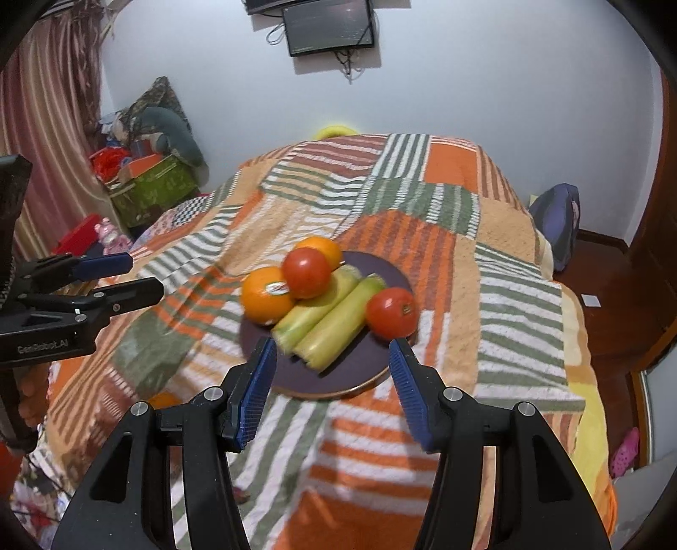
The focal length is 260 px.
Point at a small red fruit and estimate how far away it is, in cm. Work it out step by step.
Location: (391, 310)
Endpoints: (366, 319), (417, 308)
Apparent span = √((417 - 366)² + (319 - 308)²) = 52 px
Physical span ≈ 4.6 cm
Distance from the camera = focal length × physical span / apparent span = 260 × 4.6 / 52 = 23.0 cm
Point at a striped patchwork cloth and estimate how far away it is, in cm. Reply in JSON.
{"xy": [342, 474], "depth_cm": 15.9}
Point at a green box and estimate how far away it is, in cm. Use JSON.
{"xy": [142, 199], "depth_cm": 114.0}
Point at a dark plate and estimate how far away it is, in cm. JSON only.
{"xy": [360, 367], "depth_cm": 22.1}
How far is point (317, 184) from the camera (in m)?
0.485
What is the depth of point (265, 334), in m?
0.277
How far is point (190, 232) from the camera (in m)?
0.490
